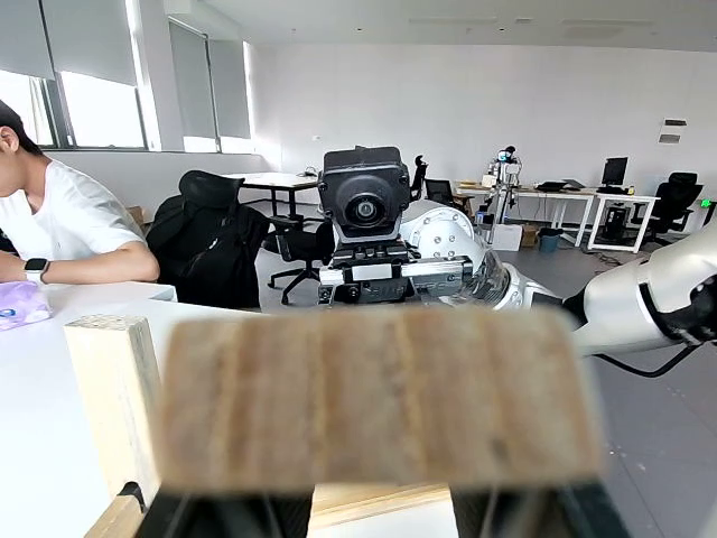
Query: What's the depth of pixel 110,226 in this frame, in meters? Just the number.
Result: 0.844
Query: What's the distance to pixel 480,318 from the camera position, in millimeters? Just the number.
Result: 66
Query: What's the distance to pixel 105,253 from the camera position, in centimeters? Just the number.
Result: 80.7
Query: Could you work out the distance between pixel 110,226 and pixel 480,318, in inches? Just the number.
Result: 40.7
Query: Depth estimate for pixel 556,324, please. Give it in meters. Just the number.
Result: 0.065
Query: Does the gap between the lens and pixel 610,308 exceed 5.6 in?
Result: Yes.
